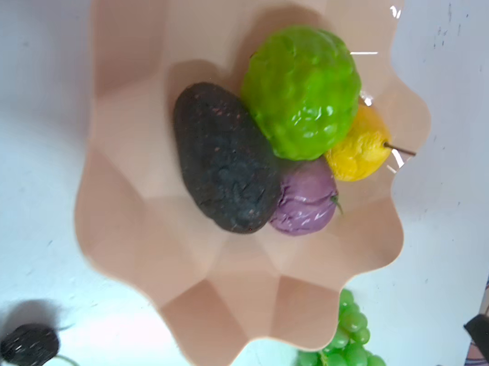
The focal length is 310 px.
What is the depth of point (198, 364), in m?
0.17
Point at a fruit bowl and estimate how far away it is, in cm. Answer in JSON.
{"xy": [186, 12], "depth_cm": 16.2}
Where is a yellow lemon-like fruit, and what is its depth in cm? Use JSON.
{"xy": [356, 156], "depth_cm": 21.3}
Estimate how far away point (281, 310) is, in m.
0.23
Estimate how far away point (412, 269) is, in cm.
40.3
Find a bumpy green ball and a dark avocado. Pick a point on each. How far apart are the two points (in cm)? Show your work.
Bumpy green ball: at (302, 84), depth ~ 16.7 cm
Dark avocado: at (228, 162), depth ~ 17.1 cm
Difference in the image plane ~ 5.6 cm
Depth difference = 17.1 - 16.7 = 0.4 cm
Distance = sqrt(difference in the image plane**2 + depth difference**2) = sqrt(5.6**2 + 0.4**2) = 5.6 cm
